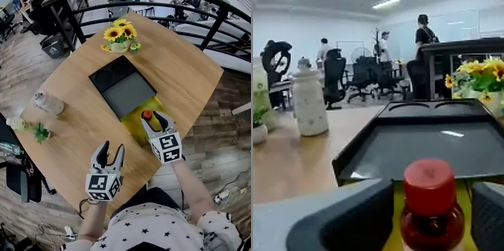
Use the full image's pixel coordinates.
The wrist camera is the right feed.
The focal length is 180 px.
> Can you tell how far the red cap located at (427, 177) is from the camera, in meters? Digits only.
0.102
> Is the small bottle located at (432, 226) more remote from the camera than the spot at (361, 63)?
No
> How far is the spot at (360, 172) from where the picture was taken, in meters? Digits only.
0.203
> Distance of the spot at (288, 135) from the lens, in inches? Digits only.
19.9
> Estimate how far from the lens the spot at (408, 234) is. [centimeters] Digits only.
10.8
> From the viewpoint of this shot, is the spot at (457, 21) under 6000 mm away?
Yes
